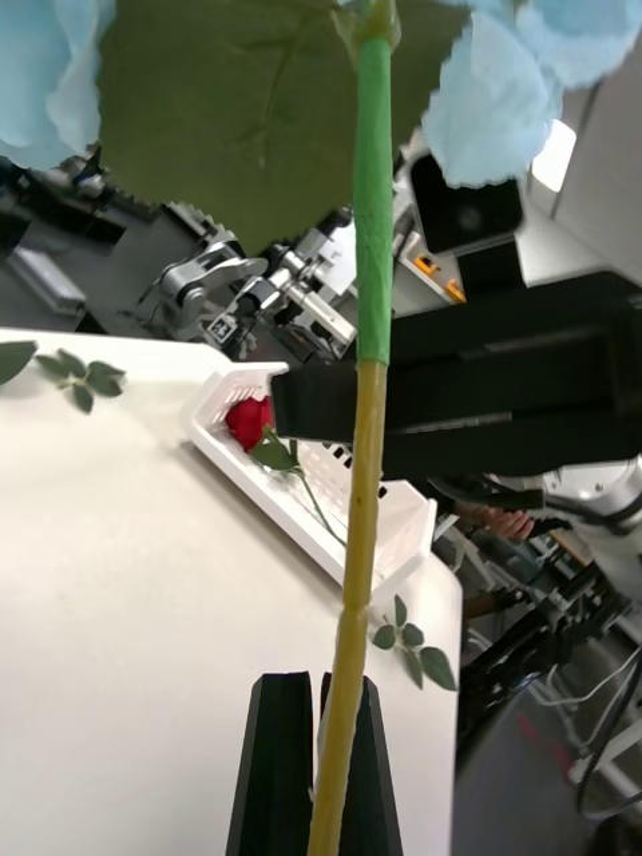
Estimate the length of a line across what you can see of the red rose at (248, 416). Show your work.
Physical size ≈ 5.7 cm
Edges: (236, 404), (262, 430)
Apparent size = √((262 - 236)² + (430 - 404)²) = 37 px
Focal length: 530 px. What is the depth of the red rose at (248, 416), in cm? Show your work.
Depth = focal length × physical size / apparent size = 530 × 5.7 / 37 = 81.6 cm
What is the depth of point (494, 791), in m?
1.881
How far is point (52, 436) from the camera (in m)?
0.541
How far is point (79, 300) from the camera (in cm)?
260.7
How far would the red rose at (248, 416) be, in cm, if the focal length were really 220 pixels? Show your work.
Depth = focal length × physical size / apparent size = 220 × 5.7 / 37 = 33.9 cm
